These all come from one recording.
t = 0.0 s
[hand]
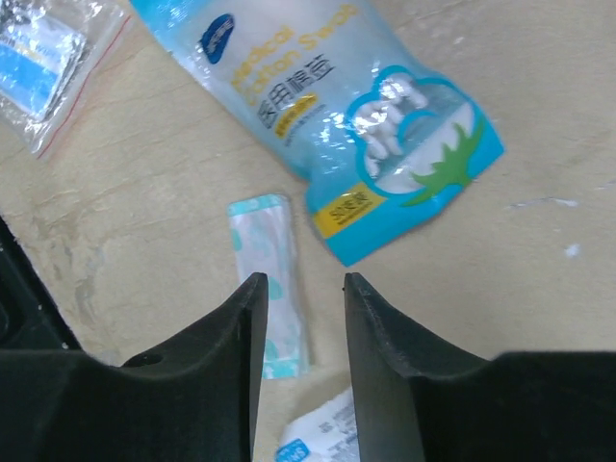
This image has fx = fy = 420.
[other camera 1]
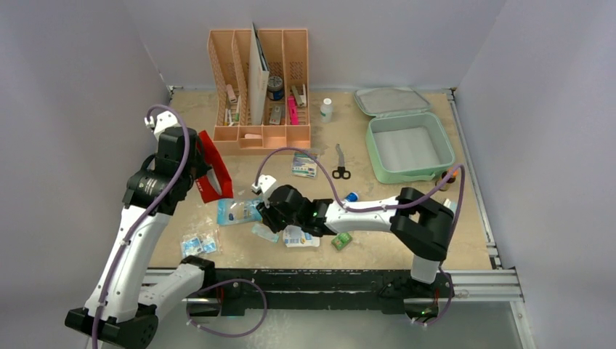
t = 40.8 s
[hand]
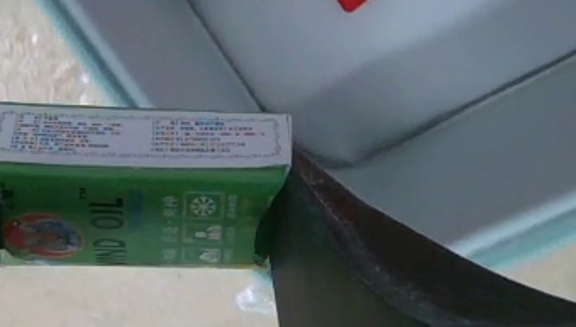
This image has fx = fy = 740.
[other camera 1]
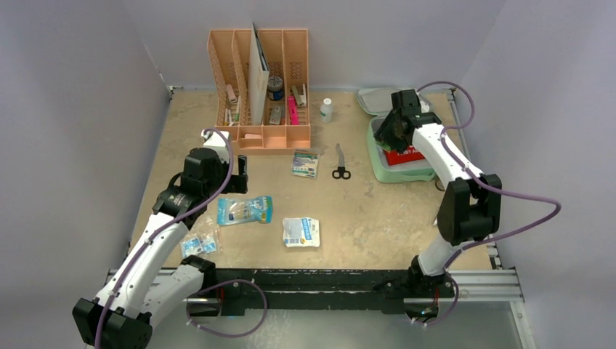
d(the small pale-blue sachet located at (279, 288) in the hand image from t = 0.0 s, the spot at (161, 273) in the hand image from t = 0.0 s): 2.5 inches
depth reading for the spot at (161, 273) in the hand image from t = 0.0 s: 8.5 inches
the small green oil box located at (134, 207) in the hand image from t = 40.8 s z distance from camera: 5.0 inches
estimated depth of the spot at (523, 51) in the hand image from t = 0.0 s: 7.5 inches
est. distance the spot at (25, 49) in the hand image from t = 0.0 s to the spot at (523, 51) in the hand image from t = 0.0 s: 9.9 inches
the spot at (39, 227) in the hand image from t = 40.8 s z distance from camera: 5.1 inches
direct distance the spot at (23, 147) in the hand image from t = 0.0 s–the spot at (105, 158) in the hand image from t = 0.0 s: 2.0 inches
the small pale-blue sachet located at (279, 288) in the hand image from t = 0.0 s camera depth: 8.1 inches
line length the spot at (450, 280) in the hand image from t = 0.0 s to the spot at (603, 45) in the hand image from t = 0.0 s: 4.9 inches
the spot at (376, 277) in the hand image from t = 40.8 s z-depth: 3.4 inches
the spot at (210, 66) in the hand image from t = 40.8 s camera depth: 9.5 inches
